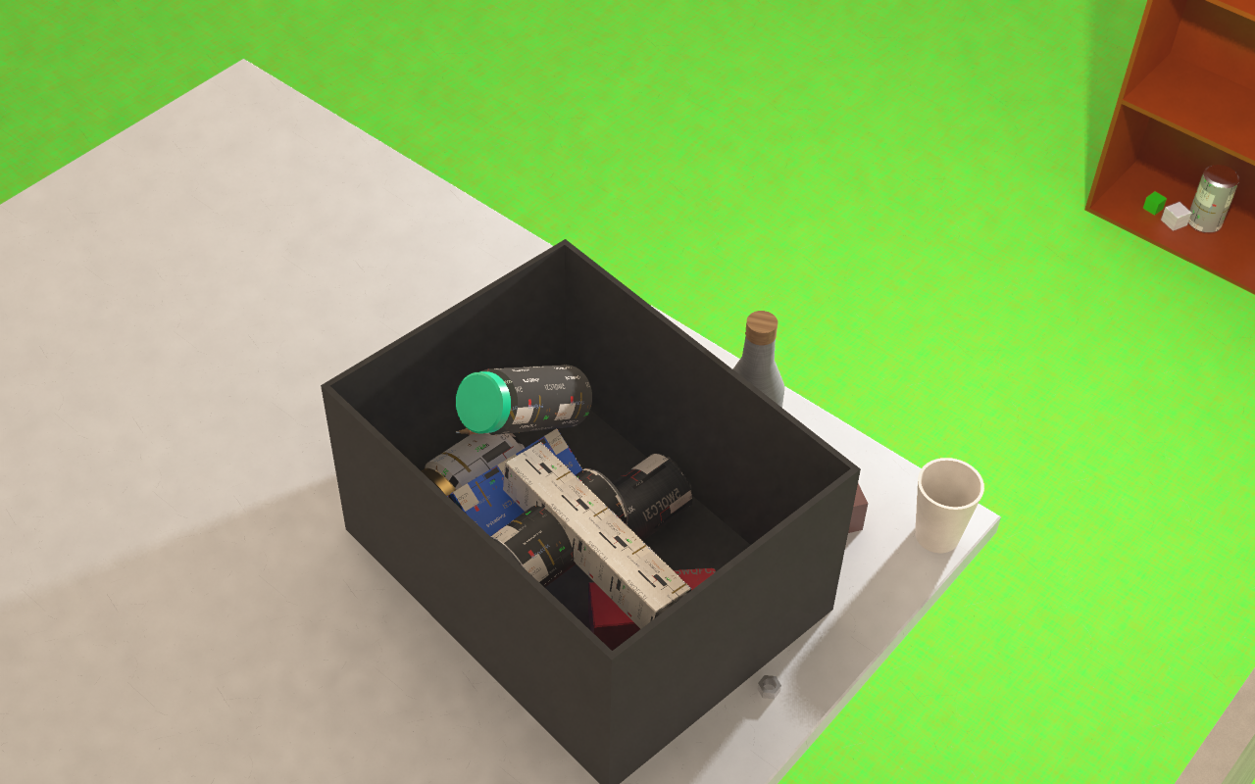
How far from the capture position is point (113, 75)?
11.455 feet

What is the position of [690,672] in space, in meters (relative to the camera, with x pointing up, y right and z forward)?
(-0.250, 0.056, 1.484)

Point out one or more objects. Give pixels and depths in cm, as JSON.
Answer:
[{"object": "nut", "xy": [771, 681], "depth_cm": 158.8}, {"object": "jar", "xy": [524, 399], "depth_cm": 150.7}]

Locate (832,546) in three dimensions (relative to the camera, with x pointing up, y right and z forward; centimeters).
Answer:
(-14.3, 19.1, 155.0)

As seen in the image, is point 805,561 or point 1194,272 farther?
point 1194,272

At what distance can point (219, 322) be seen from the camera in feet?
6.221

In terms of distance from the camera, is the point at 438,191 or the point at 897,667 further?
the point at 897,667

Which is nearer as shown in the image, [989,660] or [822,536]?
[822,536]

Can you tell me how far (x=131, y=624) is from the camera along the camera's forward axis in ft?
5.323

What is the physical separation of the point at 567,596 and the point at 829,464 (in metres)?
0.313

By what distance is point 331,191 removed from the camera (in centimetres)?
204.9

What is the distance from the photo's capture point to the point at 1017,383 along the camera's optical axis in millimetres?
2960

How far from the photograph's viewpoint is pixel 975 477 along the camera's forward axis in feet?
5.459

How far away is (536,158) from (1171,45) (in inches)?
48.65

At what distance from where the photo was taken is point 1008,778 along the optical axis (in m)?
2.437

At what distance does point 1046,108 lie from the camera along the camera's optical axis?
348.3 cm

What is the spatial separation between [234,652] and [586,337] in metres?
0.474

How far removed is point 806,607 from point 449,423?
412mm
